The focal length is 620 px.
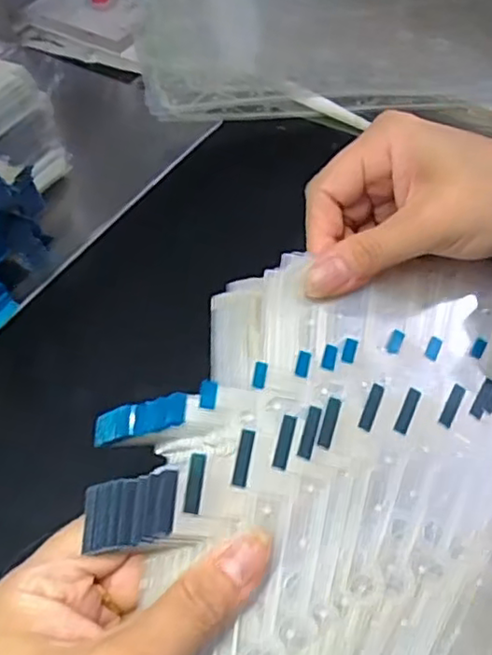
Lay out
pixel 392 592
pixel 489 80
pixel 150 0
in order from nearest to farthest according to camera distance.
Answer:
pixel 392 592 → pixel 489 80 → pixel 150 0

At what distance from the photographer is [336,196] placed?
0.854 feet

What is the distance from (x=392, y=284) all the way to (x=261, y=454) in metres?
0.097

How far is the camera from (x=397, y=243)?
244 mm

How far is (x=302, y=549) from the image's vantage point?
219 millimetres

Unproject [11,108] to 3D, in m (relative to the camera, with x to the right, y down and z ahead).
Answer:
(-0.110, -0.107, 0.320)

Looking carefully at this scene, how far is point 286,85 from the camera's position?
0.415 m

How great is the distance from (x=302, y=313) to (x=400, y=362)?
0.046m

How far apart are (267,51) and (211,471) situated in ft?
1.103

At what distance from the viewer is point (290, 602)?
21.2 cm

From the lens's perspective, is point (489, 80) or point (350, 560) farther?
point (489, 80)

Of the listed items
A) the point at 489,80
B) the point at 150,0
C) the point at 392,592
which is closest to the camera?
the point at 392,592

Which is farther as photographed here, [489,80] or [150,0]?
[150,0]

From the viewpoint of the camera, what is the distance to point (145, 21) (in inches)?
18.31

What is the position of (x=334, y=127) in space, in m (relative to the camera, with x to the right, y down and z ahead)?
(0.061, -0.134, 0.403)

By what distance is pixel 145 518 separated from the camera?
0.212 meters

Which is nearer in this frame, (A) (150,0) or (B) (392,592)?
(B) (392,592)

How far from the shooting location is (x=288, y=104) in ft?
1.347

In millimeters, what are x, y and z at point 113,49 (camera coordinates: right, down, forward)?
(-91, -202, 466)

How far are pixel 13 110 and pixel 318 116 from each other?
7.31 inches

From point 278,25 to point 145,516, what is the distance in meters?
0.391

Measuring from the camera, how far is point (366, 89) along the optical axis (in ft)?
1.361

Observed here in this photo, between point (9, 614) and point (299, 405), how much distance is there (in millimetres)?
112
